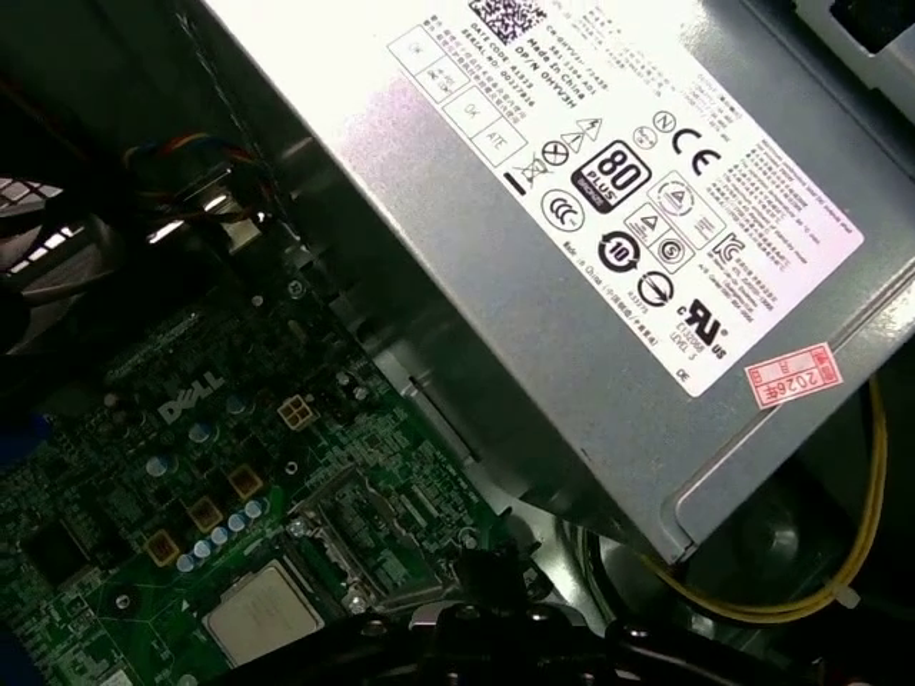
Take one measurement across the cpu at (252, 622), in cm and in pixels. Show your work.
Physical size ≈ 3.3 cm
Edge pixels: (220, 646), (299, 590)
Size in the image = √((299 - 220)² + (646 - 590)²) = 97 px
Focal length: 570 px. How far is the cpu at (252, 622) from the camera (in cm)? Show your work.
Depth = focal length · physical size / size in the image = 570 · 3.3 / 97 = 19.4 cm
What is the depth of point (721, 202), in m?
0.09
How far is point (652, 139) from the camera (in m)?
0.10
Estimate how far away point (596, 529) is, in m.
0.11
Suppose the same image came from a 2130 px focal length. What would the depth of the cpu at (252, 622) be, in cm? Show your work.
Depth = focal length · physical size / size in the image = 2130 · 3.3 / 97 = 72.5 cm
